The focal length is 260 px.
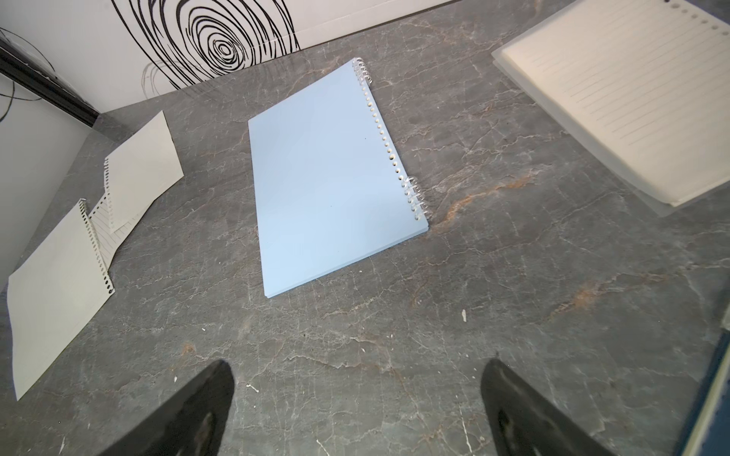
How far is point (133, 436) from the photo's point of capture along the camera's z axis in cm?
6.2

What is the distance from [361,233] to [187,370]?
0.232 meters

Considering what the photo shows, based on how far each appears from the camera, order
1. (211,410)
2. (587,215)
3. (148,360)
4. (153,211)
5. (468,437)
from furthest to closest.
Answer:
(153,211)
(148,360)
(587,215)
(468,437)
(211,410)

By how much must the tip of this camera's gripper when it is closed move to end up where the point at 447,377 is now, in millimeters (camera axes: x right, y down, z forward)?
(70, 59, 103)

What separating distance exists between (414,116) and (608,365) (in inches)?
10.49

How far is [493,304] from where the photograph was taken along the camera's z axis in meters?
0.206

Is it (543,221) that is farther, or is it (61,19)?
(61,19)

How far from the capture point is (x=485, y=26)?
31.6cm

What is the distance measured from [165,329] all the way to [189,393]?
299 millimetres

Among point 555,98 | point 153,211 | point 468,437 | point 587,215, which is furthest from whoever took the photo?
point 153,211

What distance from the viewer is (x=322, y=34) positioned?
44.2 cm

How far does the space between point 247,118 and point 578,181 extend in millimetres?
428

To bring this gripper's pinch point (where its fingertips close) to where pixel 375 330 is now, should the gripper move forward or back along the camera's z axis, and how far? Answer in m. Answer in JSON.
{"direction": "forward", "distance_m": 0.133}

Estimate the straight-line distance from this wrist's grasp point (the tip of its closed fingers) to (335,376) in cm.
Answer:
15.0

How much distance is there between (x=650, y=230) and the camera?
0.191m

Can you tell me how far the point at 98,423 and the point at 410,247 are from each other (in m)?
0.393

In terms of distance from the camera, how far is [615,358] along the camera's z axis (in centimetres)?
17.2

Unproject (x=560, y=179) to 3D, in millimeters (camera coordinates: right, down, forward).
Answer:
(179, -39, 224)

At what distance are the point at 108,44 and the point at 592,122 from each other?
782 mm

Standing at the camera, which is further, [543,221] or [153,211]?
[153,211]

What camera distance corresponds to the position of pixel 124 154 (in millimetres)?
486

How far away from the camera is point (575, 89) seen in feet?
0.802

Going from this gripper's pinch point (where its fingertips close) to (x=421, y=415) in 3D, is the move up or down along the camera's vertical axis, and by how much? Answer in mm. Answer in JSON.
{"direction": "down", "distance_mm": 84}

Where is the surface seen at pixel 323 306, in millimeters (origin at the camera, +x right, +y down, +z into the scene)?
(-33, 74, 252)

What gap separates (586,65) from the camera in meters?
0.249

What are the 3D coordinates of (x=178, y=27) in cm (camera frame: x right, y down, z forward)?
(-32.0, -33.3, 45.7)
